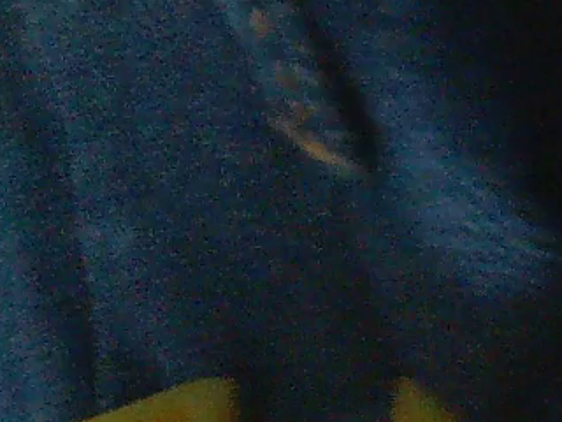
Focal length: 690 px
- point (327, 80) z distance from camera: 73 millimetres.
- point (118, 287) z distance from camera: 98 millimetres.
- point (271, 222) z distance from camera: 88 millimetres.
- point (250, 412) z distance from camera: 93 millimetres.
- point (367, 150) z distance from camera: 76 millimetres.
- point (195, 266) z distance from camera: 92 millimetres.
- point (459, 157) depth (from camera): 70 millimetres.
